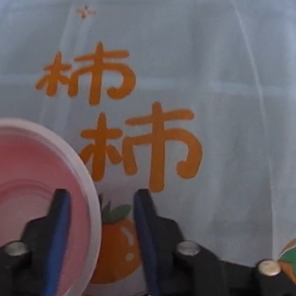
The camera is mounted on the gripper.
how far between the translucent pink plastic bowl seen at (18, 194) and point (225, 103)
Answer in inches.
The distance separating the translucent pink plastic bowl seen at (18, 194) and point (225, 103) is roughly 6.3 inches.
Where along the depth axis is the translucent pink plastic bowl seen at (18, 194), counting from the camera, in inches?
The picture puts the translucent pink plastic bowl seen at (18, 194) at a depth of 6.2 inches.
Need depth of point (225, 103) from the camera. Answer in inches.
The distance from the camera to point (225, 103) comes out to 7.9 inches.
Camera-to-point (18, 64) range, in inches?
Point (18, 64) appears at a camera distance of 8.5 inches.
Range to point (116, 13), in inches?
In this image, the depth of point (116, 13) is roughly 9.5 inches.
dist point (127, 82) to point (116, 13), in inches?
The vector from point (127, 82) to point (116, 13) has a length of 3.4 inches.
